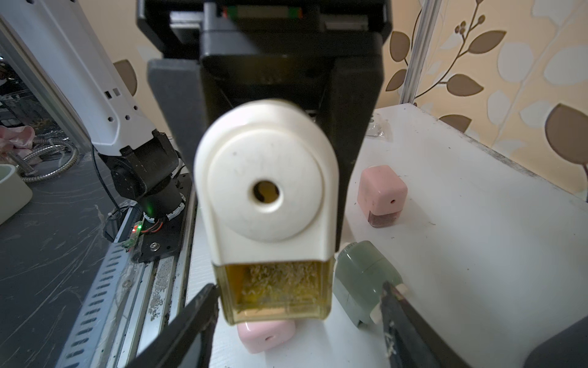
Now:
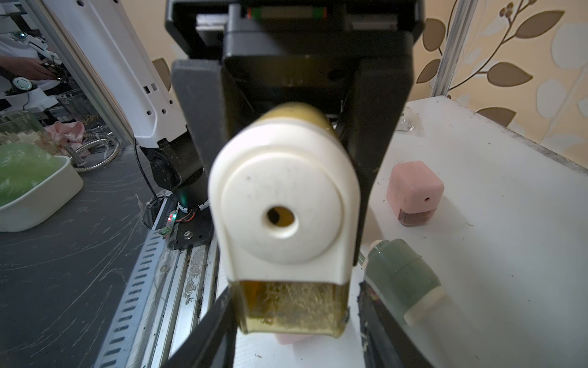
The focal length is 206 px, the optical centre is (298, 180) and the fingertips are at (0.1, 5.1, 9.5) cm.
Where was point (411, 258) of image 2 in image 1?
[376, 258]
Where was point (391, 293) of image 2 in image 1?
[358, 293]
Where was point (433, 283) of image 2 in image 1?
[396, 280]
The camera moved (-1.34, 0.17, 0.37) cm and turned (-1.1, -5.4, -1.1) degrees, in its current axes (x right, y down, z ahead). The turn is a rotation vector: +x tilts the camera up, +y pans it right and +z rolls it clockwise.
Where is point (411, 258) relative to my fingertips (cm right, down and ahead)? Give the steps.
In image 1: (376, 258)
Lens distortion: small
Corrected for the turn = (376, 258) rotated by (1.1, 5.4, 1.1) degrees = (397, 258)
Disparity in x = 397 - 411 = -14 px
Pixels from centre = 397 - 298 = 99 px
Depth = (focal length * move right - pixels from centre * move ahead) / disparity = (206 * (-1.34) - 99 * 0.37) / (-14) = (-276.04 - 36.63) / (-14) = -312.67 / (-14) = 22.3 cm
Right of the camera: about 12.1 cm
Down from the camera: about 7.8 cm
Offset = (right, down, depth) - fingertips = (12.1, 7.8, 22.3) - (0.1, 5.1, 9.5) = (12.0, 2.7, 12.8) cm
Is that point where the fingertips would close? no
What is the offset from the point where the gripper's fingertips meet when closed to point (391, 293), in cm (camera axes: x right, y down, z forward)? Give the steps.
In image 1: (358, 293)
Lens distortion: small
Corrected for the turn = (358, 293) rotated by (1.1, 5.4, 1.1) degrees = (377, 293)
Disparity in x = 377 - 391 = -14 px
Pixels from centre = 377 - 298 = 79 px
Depth = (focal length * move right - pixels from centre * move ahead) / disparity = (206 * (-1.34) - 79 * 0.37) / (-14) = (-276.04 - 29.23) / (-14) = -305.27 / (-14) = 21.8 cm
Right of the camera: about 9.8 cm
Down from the camera: about 11.1 cm
Offset = (right, down, depth) - fingertips = (9.8, 11.1, 21.8) - (0.1, 5.1, 9.5) = (9.7, 6.0, 12.3) cm
Is that point where the fingertips would close? no
